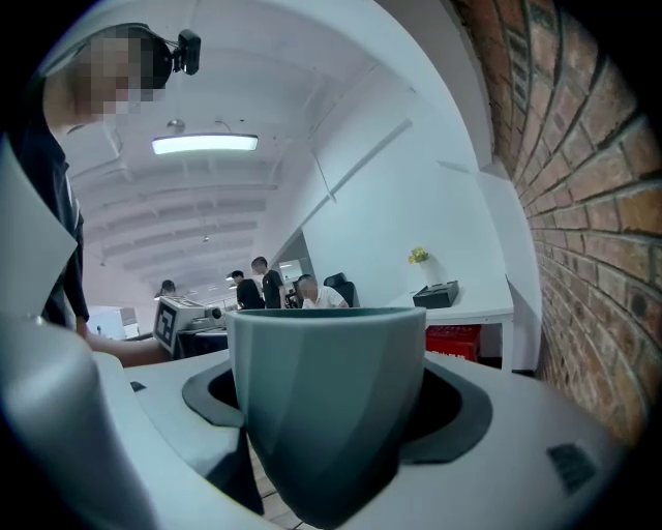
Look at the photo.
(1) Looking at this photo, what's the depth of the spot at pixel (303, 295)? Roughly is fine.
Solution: 166 centimeters
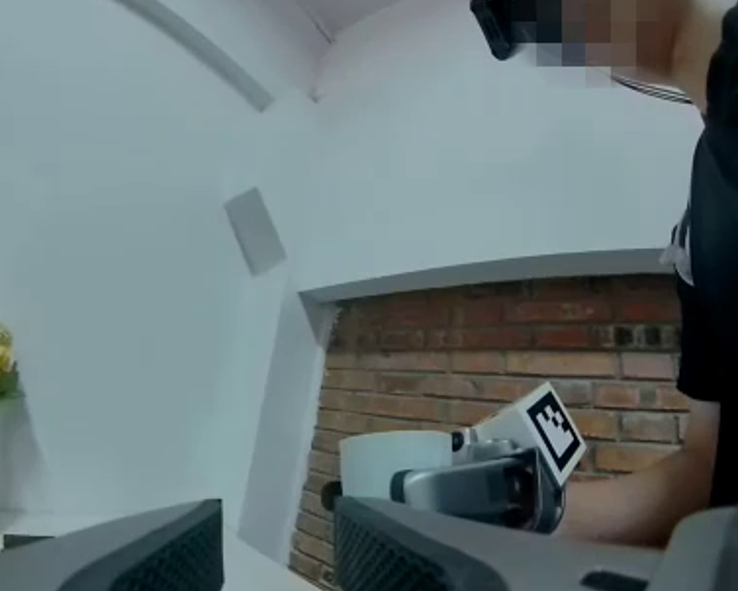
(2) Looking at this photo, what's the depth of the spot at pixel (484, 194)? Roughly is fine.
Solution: 68 centimeters
